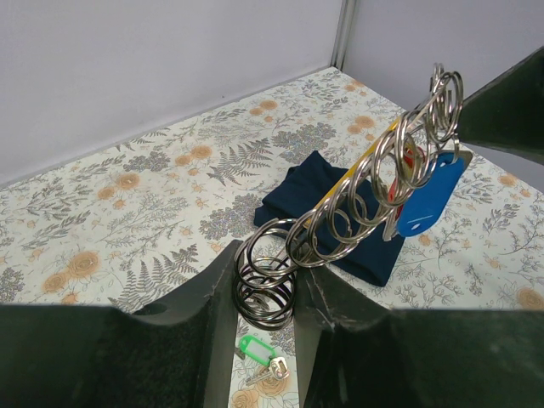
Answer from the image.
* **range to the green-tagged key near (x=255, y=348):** 0.411 m
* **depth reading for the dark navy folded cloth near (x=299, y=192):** 0.543 m
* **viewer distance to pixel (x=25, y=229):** 0.513 m
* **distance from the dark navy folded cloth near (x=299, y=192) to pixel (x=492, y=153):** 0.451 m
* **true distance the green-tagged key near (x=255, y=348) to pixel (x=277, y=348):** 0.028 m
